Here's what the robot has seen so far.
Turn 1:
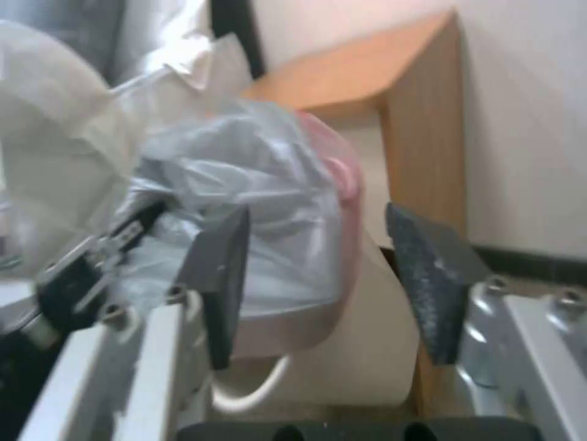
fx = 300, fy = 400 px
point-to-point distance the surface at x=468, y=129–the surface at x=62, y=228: 73 centimetres
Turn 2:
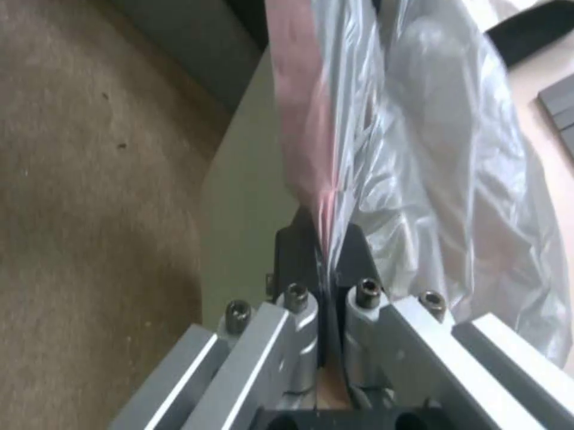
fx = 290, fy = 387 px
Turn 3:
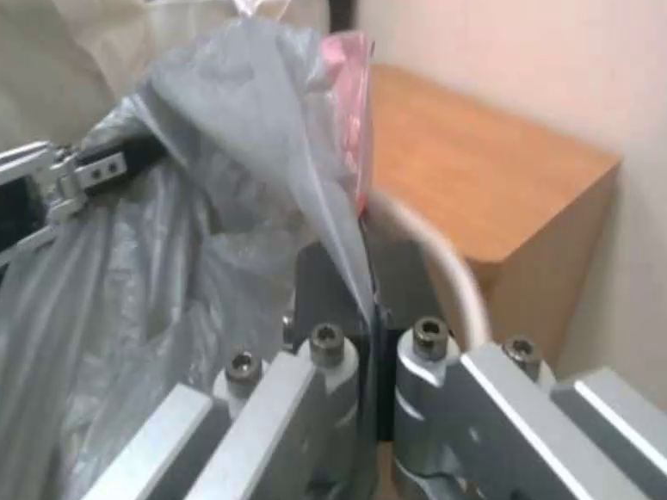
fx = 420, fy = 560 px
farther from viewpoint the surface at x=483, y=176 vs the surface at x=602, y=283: The surface at x=602, y=283
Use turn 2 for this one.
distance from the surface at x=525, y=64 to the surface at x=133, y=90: 89 centimetres
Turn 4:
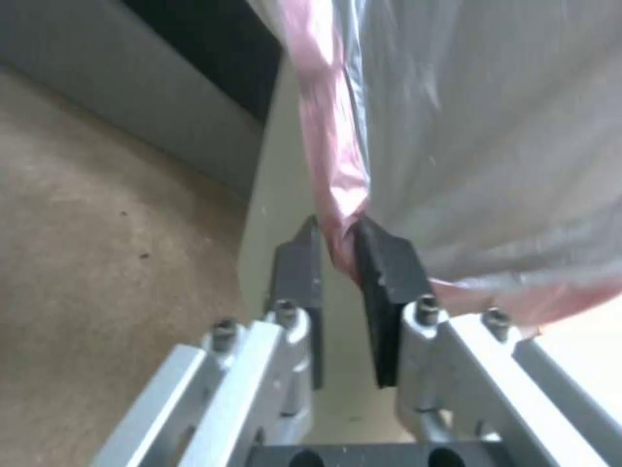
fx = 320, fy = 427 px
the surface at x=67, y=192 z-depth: 53 centimetres
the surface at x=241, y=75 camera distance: 67 centimetres
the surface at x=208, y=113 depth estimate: 71 centimetres
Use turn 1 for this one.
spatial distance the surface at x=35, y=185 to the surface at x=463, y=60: 71 centimetres
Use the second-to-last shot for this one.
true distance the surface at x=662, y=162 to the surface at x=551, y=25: 18 centimetres
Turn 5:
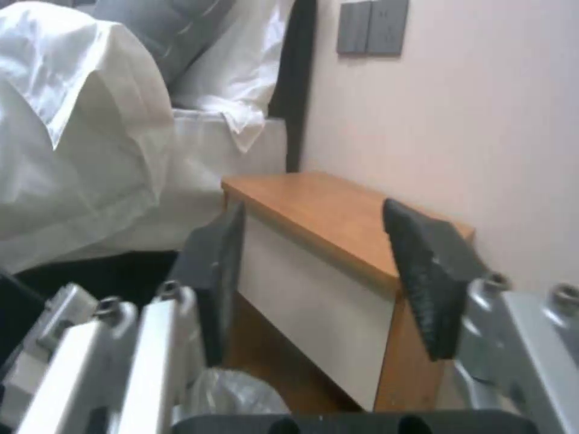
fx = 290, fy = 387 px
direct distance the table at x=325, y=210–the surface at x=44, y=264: 41 centimetres
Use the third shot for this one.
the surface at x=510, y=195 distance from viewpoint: 43 centimetres
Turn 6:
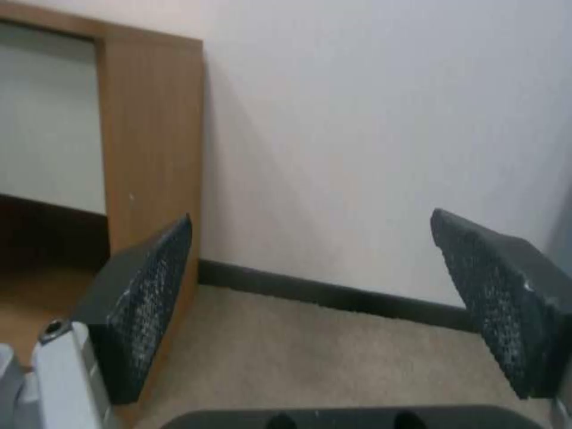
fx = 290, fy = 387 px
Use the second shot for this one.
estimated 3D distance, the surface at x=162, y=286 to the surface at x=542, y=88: 87 centimetres
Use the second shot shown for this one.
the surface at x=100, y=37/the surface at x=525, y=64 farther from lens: The surface at x=525, y=64
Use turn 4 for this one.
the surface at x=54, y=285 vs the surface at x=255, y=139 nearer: The surface at x=54, y=285
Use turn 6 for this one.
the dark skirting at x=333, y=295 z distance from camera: 53 centimetres
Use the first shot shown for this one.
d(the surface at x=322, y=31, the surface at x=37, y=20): 55 centimetres
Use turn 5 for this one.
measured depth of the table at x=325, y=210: 54 centimetres
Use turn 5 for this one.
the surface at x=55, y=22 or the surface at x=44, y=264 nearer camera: The surface at x=55, y=22
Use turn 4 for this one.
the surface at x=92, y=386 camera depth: 44 centimetres
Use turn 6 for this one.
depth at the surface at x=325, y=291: 52 centimetres
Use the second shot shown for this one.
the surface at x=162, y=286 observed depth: 54 centimetres
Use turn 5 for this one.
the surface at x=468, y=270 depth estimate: 8 centimetres
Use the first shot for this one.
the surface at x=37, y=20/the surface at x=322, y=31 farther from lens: The surface at x=322, y=31
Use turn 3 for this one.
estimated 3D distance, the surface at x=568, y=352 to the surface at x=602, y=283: 10 centimetres
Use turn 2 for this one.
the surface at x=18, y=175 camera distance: 40 centimetres
